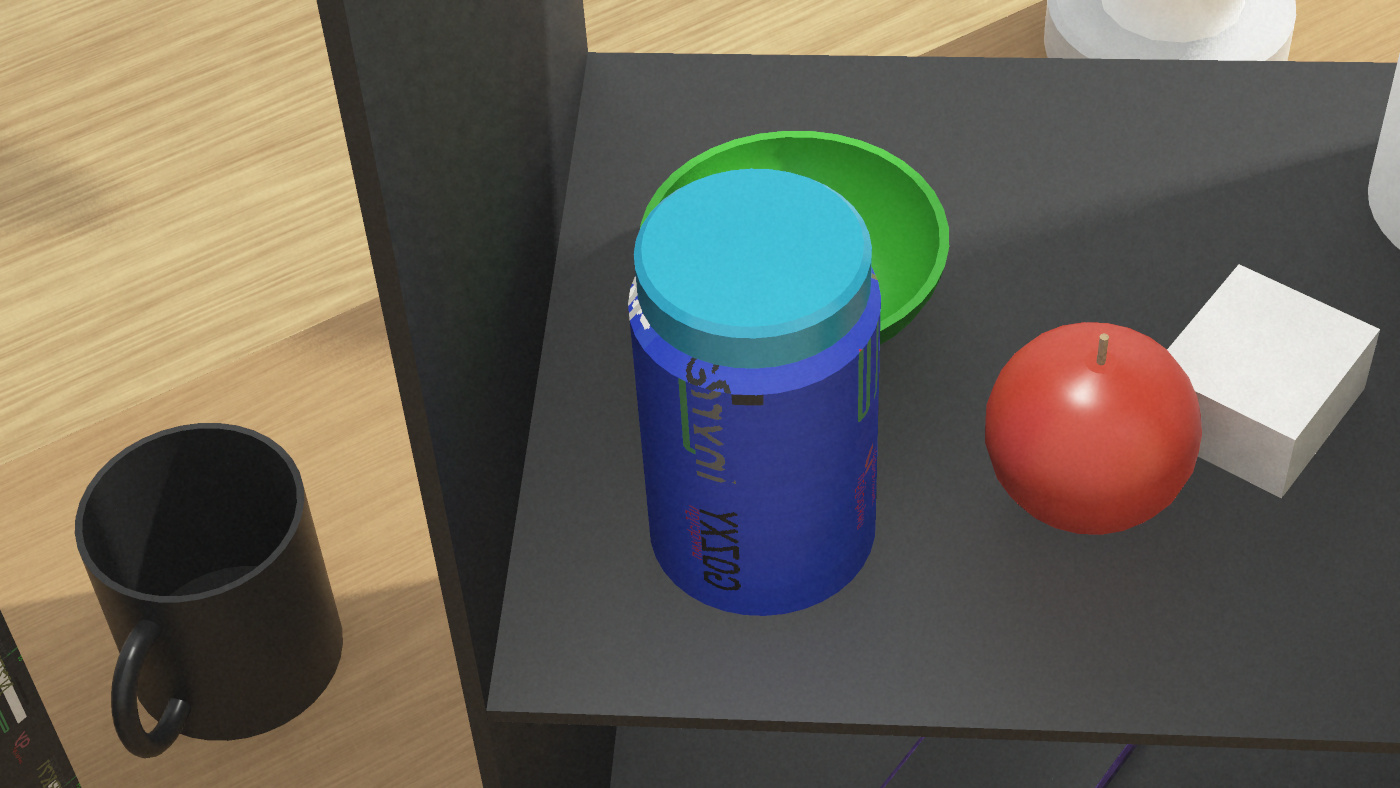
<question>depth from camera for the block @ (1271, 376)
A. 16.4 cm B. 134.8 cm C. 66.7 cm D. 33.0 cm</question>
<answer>C. 66.7 cm</answer>
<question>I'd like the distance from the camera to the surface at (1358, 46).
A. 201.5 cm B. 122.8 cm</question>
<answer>B. 122.8 cm</answer>
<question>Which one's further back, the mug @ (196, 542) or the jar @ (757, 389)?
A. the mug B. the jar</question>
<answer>A. the mug</answer>
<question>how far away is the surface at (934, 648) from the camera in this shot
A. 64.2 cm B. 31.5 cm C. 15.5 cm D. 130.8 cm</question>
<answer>A. 64.2 cm</answer>
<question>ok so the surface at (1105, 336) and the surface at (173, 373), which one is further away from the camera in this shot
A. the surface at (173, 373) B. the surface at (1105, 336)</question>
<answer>A. the surface at (173, 373)</answer>
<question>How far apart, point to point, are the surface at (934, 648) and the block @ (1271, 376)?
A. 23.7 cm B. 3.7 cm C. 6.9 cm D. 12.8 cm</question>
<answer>D. 12.8 cm</answer>
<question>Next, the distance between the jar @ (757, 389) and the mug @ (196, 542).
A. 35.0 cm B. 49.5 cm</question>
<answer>B. 49.5 cm</answer>
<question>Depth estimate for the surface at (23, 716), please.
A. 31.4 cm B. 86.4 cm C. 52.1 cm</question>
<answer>B. 86.4 cm</answer>
